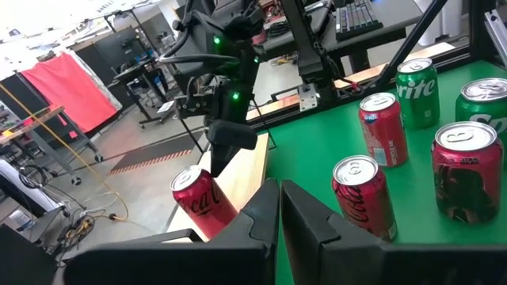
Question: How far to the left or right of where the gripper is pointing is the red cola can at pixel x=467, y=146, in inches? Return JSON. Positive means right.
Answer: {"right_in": 8.6}

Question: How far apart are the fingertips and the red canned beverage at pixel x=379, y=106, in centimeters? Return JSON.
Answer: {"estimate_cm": 35.9}

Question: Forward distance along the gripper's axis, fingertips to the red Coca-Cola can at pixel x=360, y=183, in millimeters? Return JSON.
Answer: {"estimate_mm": 168}

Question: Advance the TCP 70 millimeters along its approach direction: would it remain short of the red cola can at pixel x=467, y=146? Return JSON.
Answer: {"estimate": true}

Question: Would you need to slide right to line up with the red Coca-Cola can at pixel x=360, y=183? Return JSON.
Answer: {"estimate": true}

